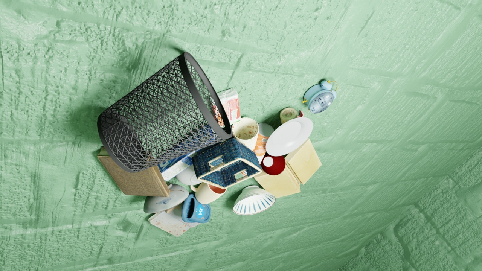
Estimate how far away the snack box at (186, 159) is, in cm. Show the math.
Endpoints: (161, 173), (212, 130)
Actual span ≈ 19.7 cm
Span in pixels = √((212 - 161)² + (173 - 130)²) = 67 px
Focal length ≈ 350 px
Distance from the camera = focal length · actual span / span in pixels = 350 · 19.7 / 67 = 102.9 cm
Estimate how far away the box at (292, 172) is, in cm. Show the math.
Endpoints: (264, 189), (316, 153)
Actual span ≈ 25.2 cm
Span in pixels = √((316 - 264)² + (189 - 153)²) = 63 px
Distance from the camera = focal length · actual span / span in pixels = 350 · 25.2 / 63 = 140.0 cm
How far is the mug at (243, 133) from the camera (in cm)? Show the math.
Endpoints: (251, 118), (251, 150)
Actual span ≈ 9.9 cm
Span in pixels = 150 - 118 = 32 px
Distance from the camera = focal length · actual span / span in pixels = 350 · 9.9 / 32 = 108.3 cm
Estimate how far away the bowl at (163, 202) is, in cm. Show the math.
Endpoints: (143, 211), (184, 187)
Actual span ≈ 15.1 cm
Span in pixels = √((184 - 143)² + (211 - 187)²) = 48 px
Distance from the camera = focal length · actual span / span in pixels = 350 · 15.1 / 48 = 110.1 cm
